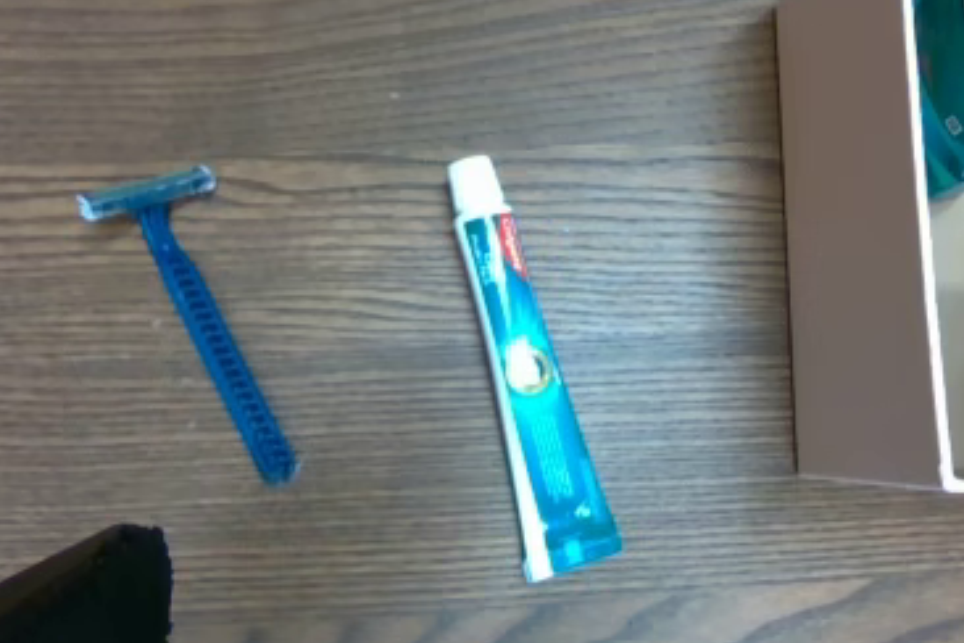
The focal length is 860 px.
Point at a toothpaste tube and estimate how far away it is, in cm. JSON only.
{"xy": [572, 536], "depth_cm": 28.6}
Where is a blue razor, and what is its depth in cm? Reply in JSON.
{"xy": [143, 201], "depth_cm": 28.8}
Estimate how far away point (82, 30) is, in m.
0.310
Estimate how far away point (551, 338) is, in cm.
30.6
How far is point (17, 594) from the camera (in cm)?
7.3
